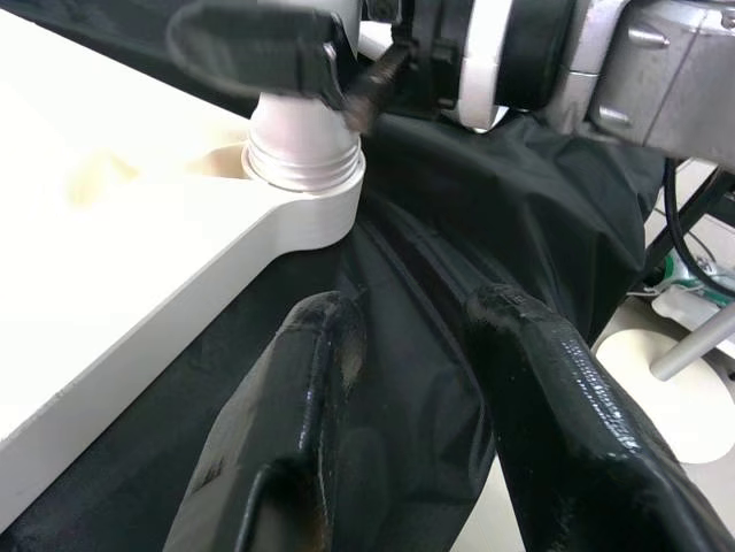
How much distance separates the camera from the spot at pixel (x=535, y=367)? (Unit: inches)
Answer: It's about 2.6 inches away.
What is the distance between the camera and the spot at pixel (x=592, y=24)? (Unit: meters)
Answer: Roughly 0.120 meters.
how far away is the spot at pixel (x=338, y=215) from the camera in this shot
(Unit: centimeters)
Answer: It's roughly 23.3 centimeters from the lens.
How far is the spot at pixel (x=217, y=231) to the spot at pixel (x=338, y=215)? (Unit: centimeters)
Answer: roughly 6.3 centimeters
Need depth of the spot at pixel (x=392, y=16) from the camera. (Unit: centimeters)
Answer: Approximately 13.4 centimeters.
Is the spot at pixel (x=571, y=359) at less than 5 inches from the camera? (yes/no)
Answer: yes
